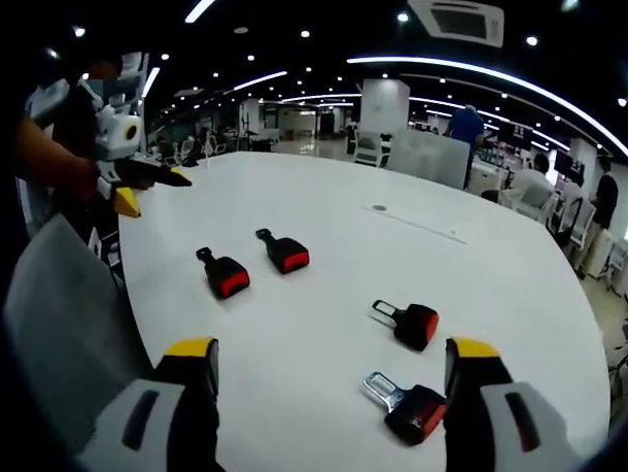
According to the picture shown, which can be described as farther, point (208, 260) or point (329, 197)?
point (329, 197)

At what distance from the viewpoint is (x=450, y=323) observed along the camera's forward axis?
0.235m

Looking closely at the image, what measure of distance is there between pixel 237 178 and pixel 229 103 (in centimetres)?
630.0

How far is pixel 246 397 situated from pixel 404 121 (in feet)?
19.692

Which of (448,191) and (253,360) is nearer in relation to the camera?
(253,360)

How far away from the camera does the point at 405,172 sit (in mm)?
1129

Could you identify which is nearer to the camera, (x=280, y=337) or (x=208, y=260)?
(x=280, y=337)

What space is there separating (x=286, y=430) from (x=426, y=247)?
405 mm

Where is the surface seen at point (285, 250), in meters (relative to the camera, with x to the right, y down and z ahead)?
(-0.044, 0.023, 0.338)

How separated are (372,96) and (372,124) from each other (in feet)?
2.704

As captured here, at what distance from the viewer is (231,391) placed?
0.163 m

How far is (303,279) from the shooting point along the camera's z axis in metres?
0.320

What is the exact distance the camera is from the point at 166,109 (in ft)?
14.712

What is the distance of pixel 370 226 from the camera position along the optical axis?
1.597 ft

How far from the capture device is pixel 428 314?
0.711ft

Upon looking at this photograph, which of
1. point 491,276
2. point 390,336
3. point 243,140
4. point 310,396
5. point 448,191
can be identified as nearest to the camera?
point 310,396

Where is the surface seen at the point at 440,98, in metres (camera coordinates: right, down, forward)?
(3.548, -4.028, 4.548)

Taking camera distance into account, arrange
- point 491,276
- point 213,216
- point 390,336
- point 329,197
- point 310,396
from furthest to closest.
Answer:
point 329,197
point 213,216
point 491,276
point 390,336
point 310,396

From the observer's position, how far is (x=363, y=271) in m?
0.339

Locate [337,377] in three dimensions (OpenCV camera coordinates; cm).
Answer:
(2.2, 14.1, 18.4)

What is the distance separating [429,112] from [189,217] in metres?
6.860

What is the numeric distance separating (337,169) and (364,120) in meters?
5.176

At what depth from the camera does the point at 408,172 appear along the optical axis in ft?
3.661
